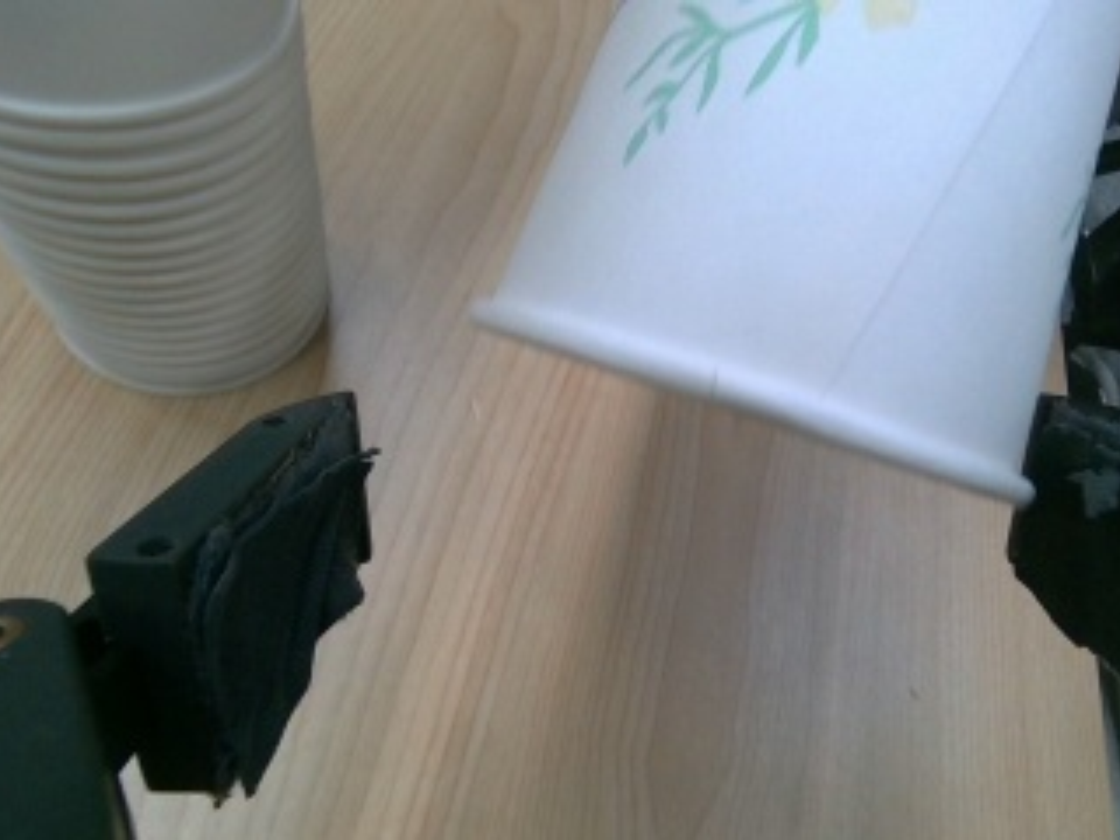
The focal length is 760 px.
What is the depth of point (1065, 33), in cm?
7.4
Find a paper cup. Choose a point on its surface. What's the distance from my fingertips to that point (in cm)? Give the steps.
Where the fingertips would meet: pixel (677, 470), depth ≈ 11.4 cm
Paper cup: pixel (799, 236), depth ≈ 7.1 cm
Forward = object depth − fingertip depth = 7.1 − 11.4 = -4.3 cm
Right of the fingertips ≈ 0.8 cm
Down from the fingertips ≈ -2.5 cm
Straight-line distance = √(forward² + right² + down²) = √((-4.3)² + 0.8² + (-2.5)²) = 5.0 cm
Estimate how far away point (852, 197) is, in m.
0.071
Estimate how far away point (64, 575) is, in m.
0.177
